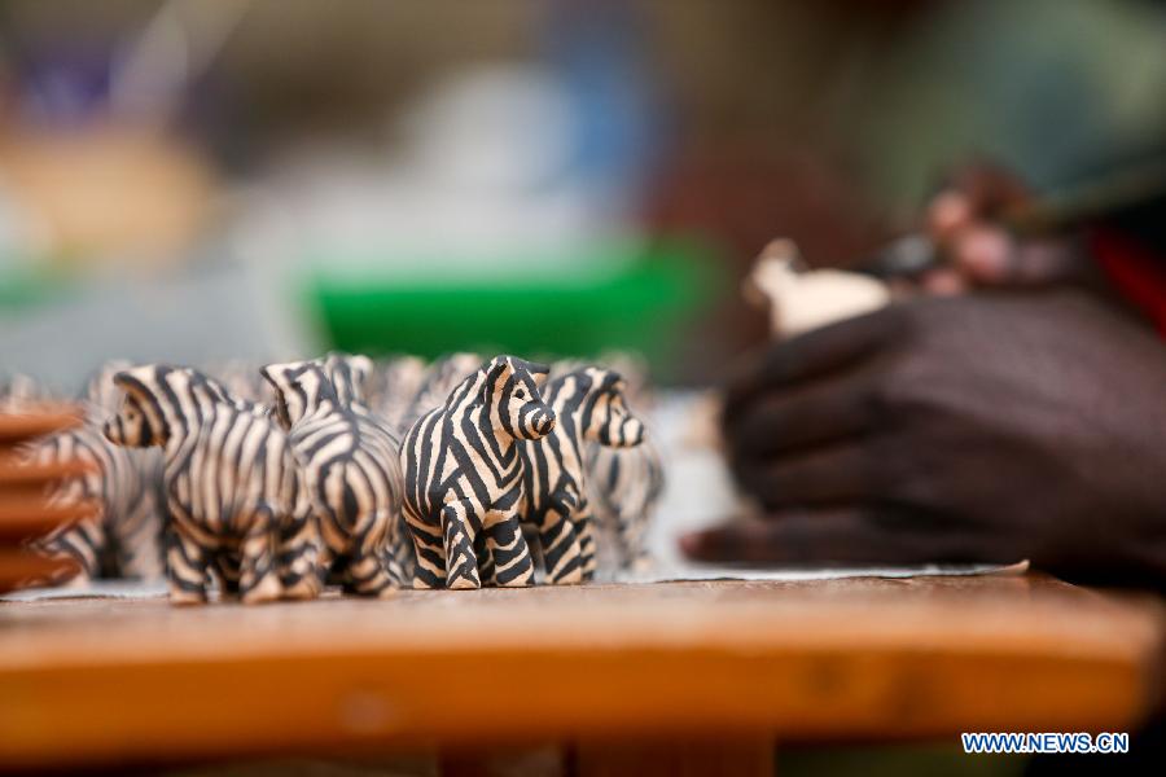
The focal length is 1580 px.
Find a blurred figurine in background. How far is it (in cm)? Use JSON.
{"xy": [112, 491], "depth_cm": 46.4}
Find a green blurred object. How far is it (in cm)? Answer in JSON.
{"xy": [531, 304], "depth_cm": 100.3}
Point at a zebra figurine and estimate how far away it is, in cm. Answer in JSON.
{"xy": [343, 466], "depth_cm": 37.0}
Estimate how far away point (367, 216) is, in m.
1.11
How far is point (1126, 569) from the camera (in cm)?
43.2
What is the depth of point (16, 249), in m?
1.00
